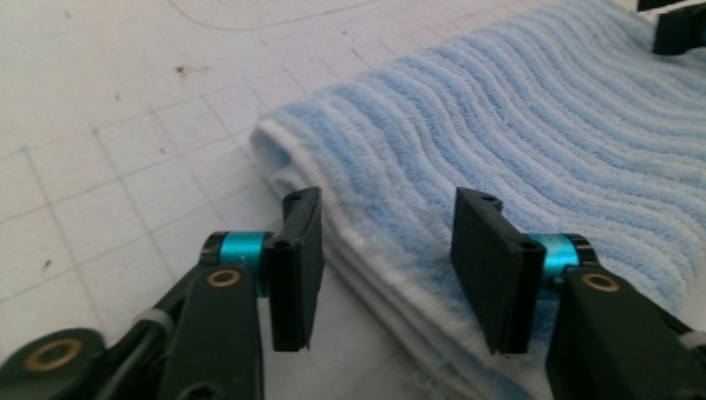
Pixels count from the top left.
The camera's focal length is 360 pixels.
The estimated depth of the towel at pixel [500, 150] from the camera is 136 mm.
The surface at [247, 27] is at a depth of 178 mm.
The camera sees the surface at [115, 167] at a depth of 120 mm.
